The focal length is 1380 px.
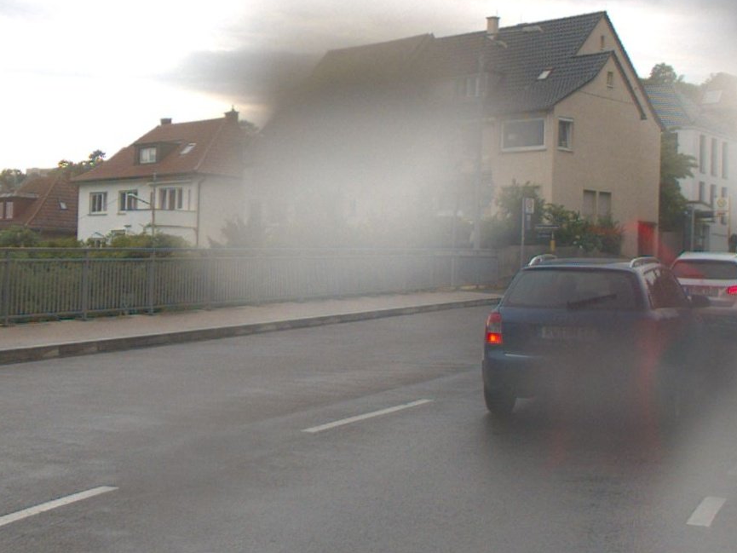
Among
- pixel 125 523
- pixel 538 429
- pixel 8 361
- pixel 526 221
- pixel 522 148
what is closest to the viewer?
pixel 125 523

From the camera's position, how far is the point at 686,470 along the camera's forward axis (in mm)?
9991

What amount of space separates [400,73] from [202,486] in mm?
68211

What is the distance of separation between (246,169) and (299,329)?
52437 millimetres

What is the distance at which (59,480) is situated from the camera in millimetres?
8586

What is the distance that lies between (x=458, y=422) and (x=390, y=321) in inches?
617

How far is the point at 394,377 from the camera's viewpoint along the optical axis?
1578cm

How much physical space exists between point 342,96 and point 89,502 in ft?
230

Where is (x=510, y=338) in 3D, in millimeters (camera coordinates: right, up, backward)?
(1209, -504, -12079)

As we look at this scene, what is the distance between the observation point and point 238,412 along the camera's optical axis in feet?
39.7

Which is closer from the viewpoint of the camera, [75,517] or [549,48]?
[75,517]

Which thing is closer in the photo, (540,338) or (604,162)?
(540,338)

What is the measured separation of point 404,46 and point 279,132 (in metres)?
8.45

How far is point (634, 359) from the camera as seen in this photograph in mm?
11785

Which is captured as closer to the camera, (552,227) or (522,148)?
(552,227)

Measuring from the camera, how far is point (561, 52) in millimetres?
68563

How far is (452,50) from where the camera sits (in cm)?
7478

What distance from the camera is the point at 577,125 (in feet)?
211

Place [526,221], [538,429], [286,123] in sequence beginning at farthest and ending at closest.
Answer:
[286,123], [526,221], [538,429]

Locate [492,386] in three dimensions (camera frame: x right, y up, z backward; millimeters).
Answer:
(1068, -914, -12244)

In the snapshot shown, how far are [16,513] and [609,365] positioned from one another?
5.84 metres

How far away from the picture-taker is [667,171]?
77721 millimetres

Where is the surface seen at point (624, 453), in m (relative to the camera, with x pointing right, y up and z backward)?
(1.92, -1.27, -10.71)
